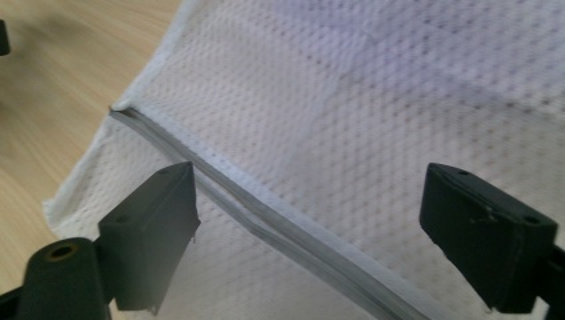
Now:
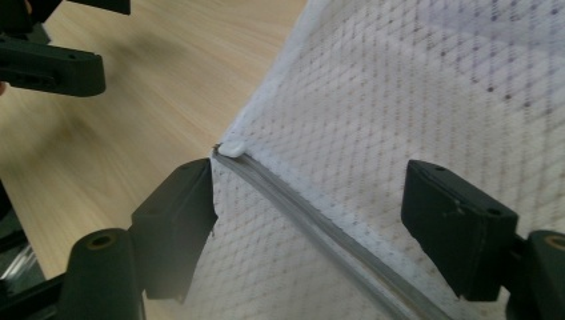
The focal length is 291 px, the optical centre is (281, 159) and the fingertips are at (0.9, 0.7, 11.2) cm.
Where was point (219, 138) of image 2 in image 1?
[116, 101]
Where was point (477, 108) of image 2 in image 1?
[310, 75]
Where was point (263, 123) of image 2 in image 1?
[153, 87]
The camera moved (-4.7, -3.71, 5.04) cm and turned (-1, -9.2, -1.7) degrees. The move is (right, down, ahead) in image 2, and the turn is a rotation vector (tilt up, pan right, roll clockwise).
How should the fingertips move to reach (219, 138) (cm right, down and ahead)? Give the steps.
In image 1: (116, 101)
Lens distortion: small
With the camera's turn undone = (116, 101) rotated by (1, 9.2, 1.7) degrees = (174, 96)
Disparity in x = 174 − 219 = -45 px
Pixels from centre = 174 − 281 = -107 px
Depth = (focal length × move right − pixels from centre × move ahead) ÷ disparity = (291 × (-4.7) − (-107) × 5.04) ÷ (-45) = (-1367.7 − (-539.28)) ÷ (-45) = -828.42 ÷ (-45) = 18.4 cm
Right of the camera = (x − centre x) × depth ÷ focal length = (219 − 281) × 18.4 ÷ 291 = -3.9 cm
Down from the camera = (y − centre y) × depth ÷ focal length = (138 − 159) × 18.4 ÷ 291 = -1.3 cm
From the fingertips = (right, down, depth) − fingertips = (-3.9, -1.3, 18.4) − (0.9, 0.7, 11.2) = (-4.8, -2.0, 7.2) cm
If I closed now, would that point be between the fingertips? no
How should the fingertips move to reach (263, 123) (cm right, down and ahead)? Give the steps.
In image 1: (153, 87)
Lens distortion: small
With the camera's turn undone = (153, 87) rotated by (1, 9.2, 1.7) degrees = (207, 83)
Disparity in x = 207 − 263 = -56 px
Pixels from centre = 207 − 281 = -74 px
Depth = (focal length × move right − pixels from centre × move ahead) ÷ disparity = (291 × (-4.7) − (-74) × 5.04) ÷ (-56) = (-1367.7 − (-372.96)) ÷ (-56) = -994.74 ÷ (-56) = 17.8 cm
Right of the camera = (x − centre x) × depth ÷ focal length = (263 − 281) × 17.8 ÷ 291 = -1.1 cm
Down from the camera = (y − centre y) × depth ÷ focal length = (123 − 159) × 17.8 ÷ 291 = -2.2 cm
From the fingertips = (right, down, depth) − fingertips = (-1.1, -2.2, 17.8) − (0.9, 0.7, 11.2) = (-2.0, -2.9, 6.6) cm
If I closed now, would that point be between the fingertips? no
